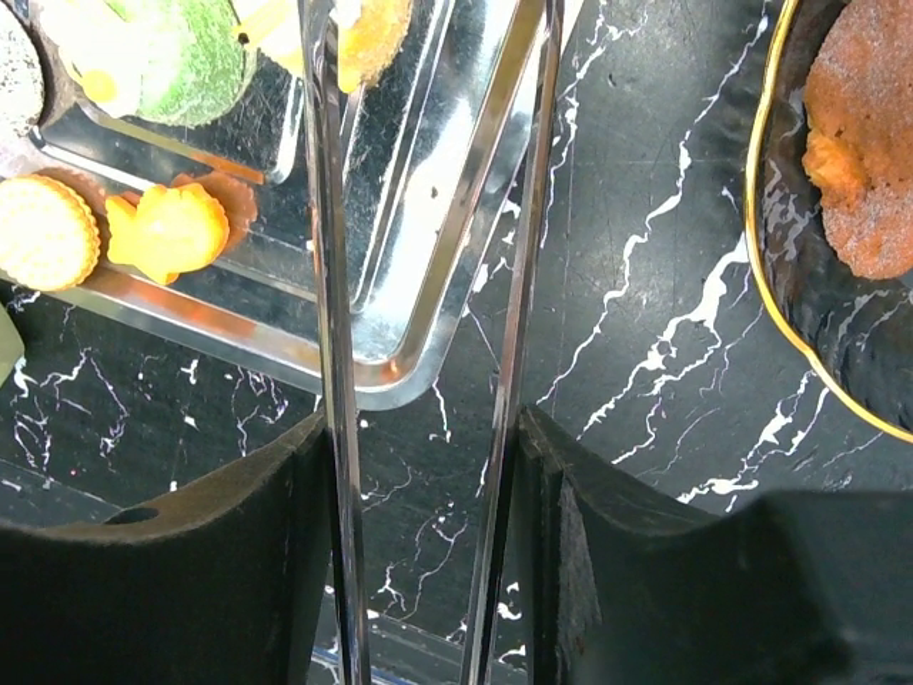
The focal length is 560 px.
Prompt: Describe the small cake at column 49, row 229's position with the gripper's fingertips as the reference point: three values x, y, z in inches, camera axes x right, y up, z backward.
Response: (-6.4, 2.6, -3.3)

